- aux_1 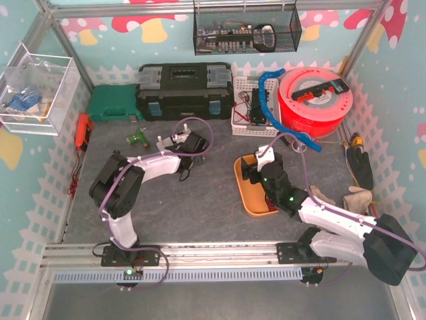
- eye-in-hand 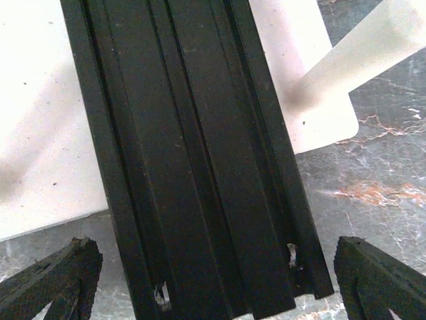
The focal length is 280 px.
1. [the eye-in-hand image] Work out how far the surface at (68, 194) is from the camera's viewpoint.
10.0 centimetres
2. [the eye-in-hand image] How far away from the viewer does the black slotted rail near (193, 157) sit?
8.6 centimetres
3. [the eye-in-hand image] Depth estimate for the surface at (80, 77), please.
8.7 centimetres
